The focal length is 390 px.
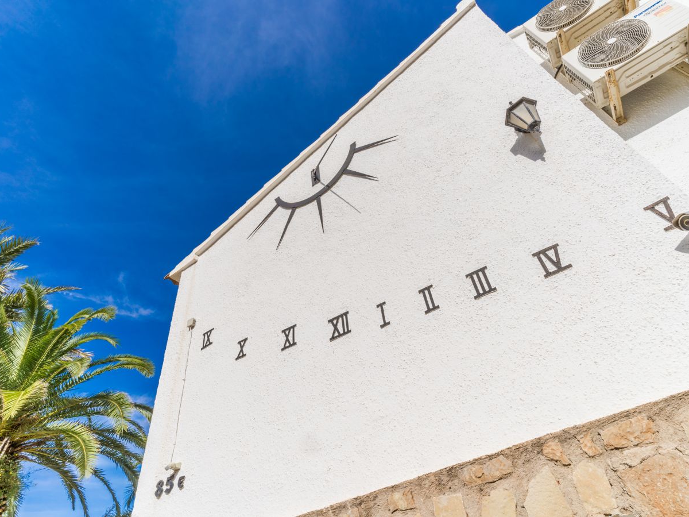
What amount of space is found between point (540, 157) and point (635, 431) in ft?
6.73

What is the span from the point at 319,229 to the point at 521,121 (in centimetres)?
243

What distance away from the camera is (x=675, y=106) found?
10.6 feet

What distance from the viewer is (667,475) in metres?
1.91

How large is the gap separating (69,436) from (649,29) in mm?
8208

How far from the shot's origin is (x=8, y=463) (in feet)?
18.7

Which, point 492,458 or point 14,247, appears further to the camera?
point 14,247

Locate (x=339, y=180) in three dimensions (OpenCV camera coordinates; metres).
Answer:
(-0.06, -0.98, 4.86)

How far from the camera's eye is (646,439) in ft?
6.60

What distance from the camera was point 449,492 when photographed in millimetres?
2465

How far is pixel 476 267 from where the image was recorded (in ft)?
10.0

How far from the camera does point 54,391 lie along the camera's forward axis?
6.28 meters

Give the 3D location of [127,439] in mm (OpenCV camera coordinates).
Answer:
(-4272, 3551, 7648)

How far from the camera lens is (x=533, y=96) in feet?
11.2

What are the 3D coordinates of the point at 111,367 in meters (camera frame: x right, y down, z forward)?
(-4.23, 1.97, 7.05)

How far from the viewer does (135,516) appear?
410 centimetres

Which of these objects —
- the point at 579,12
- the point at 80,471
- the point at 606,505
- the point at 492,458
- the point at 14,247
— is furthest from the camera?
the point at 14,247

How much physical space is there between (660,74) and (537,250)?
2.14m

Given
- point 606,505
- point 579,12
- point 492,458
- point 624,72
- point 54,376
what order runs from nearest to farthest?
1. point 606,505
2. point 492,458
3. point 624,72
4. point 579,12
5. point 54,376

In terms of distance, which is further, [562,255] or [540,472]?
[562,255]

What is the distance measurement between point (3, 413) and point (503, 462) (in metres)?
5.74

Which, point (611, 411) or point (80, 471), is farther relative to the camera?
point (80, 471)

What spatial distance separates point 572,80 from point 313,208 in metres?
3.13
